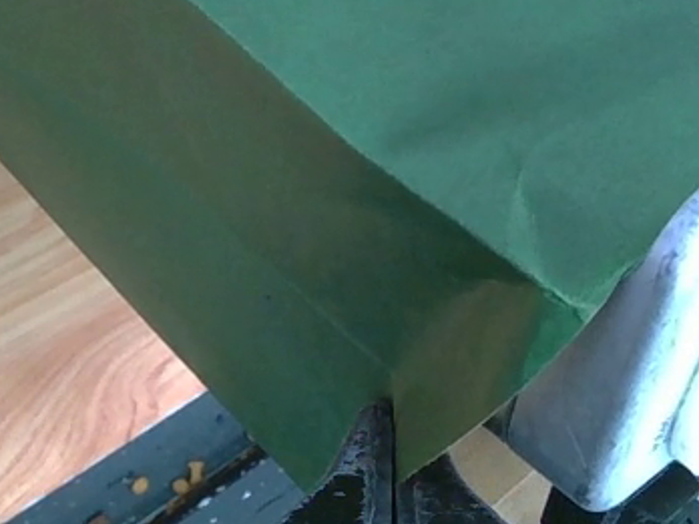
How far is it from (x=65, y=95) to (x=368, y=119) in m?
0.083

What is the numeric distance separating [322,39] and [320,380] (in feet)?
0.174

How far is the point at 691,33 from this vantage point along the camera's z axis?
0.107 meters

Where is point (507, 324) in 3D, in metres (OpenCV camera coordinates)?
(0.017, 0.007, 0.093)

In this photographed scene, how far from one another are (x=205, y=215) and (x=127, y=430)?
207 millimetres

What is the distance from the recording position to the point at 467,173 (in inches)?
3.89

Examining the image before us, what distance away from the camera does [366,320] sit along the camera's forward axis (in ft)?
0.393

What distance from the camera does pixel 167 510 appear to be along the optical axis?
0.349 metres

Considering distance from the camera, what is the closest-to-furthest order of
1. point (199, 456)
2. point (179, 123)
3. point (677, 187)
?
point (677, 187) → point (179, 123) → point (199, 456)

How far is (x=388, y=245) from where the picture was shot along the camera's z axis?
10.7cm

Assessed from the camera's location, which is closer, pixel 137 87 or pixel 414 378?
pixel 414 378

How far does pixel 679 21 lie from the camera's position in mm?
108

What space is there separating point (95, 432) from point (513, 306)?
26.2cm

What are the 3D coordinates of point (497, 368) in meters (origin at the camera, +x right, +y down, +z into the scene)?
(0.017, 0.012, 0.097)

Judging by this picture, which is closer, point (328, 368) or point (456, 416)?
point (456, 416)

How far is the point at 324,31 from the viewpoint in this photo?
0.114 meters

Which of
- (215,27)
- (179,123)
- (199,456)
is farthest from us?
(199,456)

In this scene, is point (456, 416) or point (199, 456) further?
point (199, 456)

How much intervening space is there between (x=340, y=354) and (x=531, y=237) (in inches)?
1.83

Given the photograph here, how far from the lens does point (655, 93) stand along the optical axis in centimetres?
10.1

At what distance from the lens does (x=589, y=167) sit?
9.5 centimetres

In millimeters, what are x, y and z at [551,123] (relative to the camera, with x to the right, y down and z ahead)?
(24, -16, 101)

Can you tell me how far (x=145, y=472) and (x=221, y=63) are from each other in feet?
0.872
